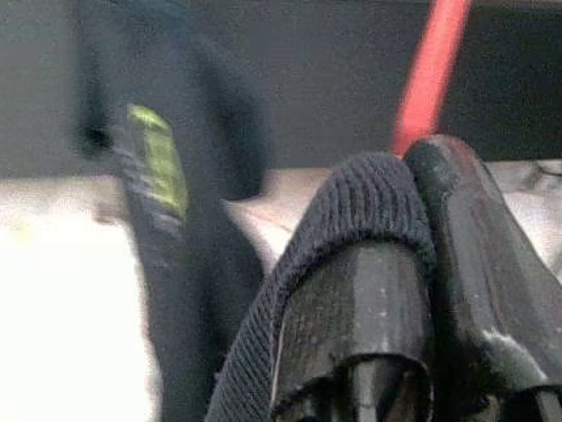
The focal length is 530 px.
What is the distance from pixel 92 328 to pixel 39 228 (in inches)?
11.20

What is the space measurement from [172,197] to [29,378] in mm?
729

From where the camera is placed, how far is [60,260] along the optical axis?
3.560ft

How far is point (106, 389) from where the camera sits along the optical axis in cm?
90.0

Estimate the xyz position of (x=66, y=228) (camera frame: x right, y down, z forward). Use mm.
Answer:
(-437, 35, 1145)

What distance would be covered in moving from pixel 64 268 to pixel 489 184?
1.096 m

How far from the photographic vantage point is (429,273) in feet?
0.202

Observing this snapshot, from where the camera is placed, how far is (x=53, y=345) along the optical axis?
95.3cm

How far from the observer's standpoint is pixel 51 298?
1023mm

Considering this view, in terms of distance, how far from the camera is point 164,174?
323 millimetres

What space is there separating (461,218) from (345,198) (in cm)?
1.5

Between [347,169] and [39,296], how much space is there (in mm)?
1061

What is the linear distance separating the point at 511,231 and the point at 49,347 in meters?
1.006

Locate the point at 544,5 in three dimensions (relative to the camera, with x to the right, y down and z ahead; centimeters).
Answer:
(40.9, -31.9, 78.7)

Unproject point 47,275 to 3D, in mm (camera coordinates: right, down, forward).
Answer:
(-436, 122, 1058)

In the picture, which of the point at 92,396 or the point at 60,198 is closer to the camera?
the point at 92,396

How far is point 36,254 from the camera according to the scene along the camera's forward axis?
1094 millimetres

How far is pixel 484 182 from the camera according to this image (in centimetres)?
7.3

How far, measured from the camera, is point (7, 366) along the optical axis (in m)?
0.925
